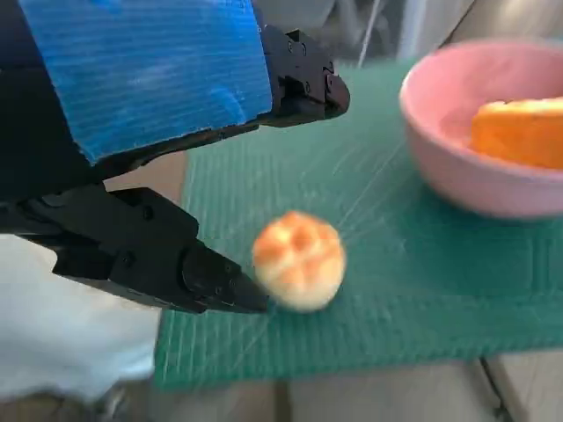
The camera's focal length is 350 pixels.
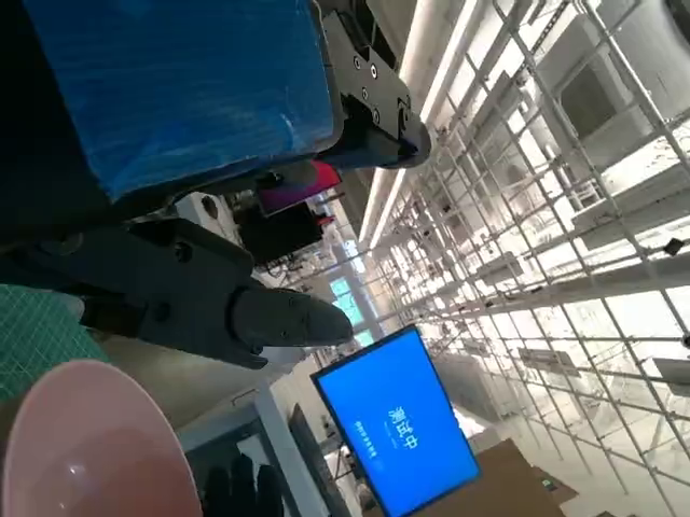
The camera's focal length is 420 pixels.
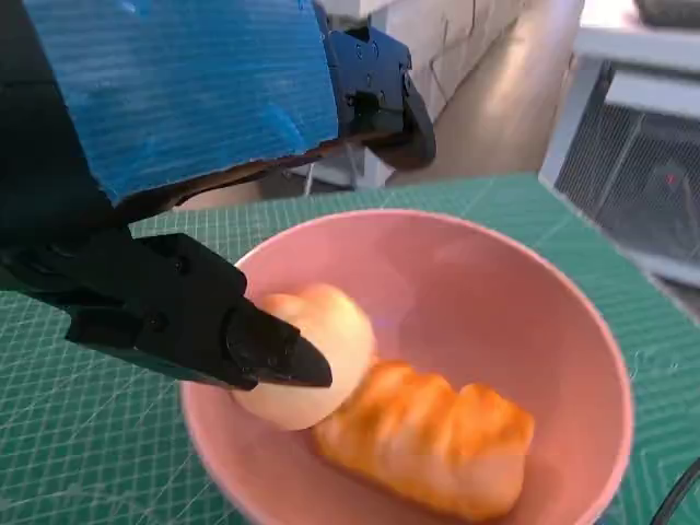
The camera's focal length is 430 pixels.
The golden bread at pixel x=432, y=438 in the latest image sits 17cm from the camera.
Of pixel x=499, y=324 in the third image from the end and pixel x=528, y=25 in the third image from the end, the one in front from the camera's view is pixel x=499, y=324 in the third image from the end.
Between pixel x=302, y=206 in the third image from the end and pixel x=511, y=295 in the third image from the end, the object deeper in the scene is pixel x=302, y=206 in the third image from the end.
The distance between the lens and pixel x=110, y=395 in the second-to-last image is 32cm.
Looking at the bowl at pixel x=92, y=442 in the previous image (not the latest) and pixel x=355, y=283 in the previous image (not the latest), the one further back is pixel x=355, y=283 in the previous image (not the latest).
